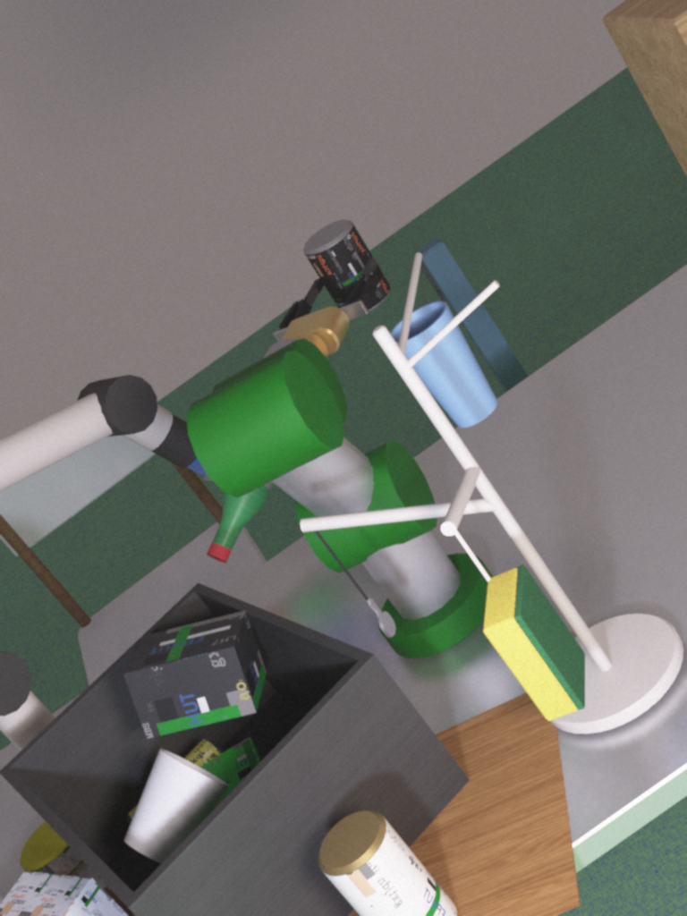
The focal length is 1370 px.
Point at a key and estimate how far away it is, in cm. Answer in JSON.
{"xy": [383, 619], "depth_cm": 130.0}
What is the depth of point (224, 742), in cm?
160.0
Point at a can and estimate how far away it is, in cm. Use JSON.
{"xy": [343, 261], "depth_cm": 175.1}
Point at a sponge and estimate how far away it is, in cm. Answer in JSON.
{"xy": [535, 643], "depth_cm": 107.1}
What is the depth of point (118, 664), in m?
1.528
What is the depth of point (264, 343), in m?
5.578
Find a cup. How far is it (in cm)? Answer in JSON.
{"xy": [448, 366], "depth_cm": 130.1}
